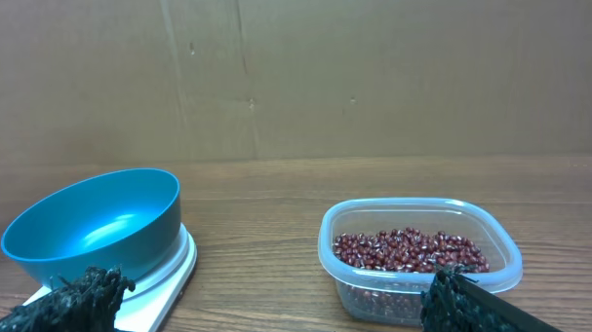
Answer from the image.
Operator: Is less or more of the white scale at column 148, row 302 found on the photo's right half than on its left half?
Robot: less
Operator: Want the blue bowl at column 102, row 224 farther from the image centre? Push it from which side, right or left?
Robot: right
